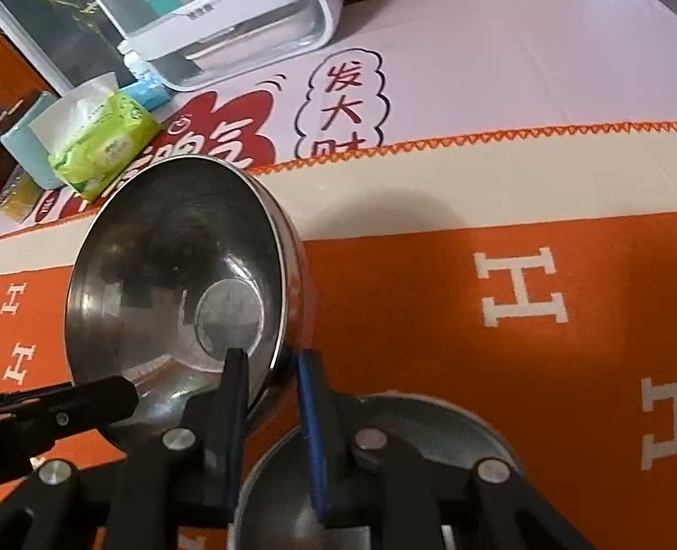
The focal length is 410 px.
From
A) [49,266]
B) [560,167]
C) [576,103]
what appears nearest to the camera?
[560,167]

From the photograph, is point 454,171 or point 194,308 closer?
point 194,308

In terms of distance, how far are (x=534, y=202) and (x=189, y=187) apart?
19.6cm

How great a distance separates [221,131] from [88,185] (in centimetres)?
17.5

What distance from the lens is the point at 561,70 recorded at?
0.274 metres

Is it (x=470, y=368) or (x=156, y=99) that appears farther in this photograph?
(x=156, y=99)

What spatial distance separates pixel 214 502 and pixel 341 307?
174mm

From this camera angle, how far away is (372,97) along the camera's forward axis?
0.332 meters

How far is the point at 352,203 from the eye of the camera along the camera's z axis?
27.5cm

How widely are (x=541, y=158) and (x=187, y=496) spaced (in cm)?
26.7

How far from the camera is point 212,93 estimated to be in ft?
1.462

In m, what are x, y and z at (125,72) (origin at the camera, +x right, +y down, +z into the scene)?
(-0.389, -0.383, 0.616)

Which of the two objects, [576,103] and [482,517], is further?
[576,103]

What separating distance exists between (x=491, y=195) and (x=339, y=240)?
0.103 m

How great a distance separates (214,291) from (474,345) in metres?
0.133

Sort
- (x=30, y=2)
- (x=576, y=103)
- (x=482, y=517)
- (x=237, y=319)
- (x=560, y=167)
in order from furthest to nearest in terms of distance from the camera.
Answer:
(x=30, y=2) > (x=576, y=103) > (x=560, y=167) > (x=237, y=319) > (x=482, y=517)

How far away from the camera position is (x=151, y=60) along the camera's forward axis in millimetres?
416

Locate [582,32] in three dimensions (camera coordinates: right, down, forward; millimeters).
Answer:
(250, -225, 290)

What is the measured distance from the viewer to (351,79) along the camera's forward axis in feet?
1.179

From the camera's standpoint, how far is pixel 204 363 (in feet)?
0.592

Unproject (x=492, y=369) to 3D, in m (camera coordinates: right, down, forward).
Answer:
(0.078, 0.047, 0.190)

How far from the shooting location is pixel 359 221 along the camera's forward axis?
26.5 cm

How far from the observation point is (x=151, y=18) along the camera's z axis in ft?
1.272
